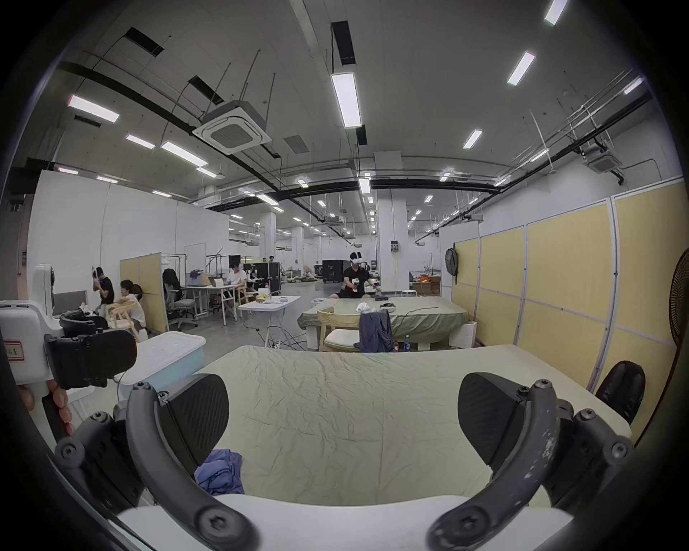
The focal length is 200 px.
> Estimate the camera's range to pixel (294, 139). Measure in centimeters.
562.4 cm
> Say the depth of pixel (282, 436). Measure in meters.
0.547 m
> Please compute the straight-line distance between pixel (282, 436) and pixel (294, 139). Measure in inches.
288.0 in
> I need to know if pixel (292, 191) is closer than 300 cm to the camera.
nope
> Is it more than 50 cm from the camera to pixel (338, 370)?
yep
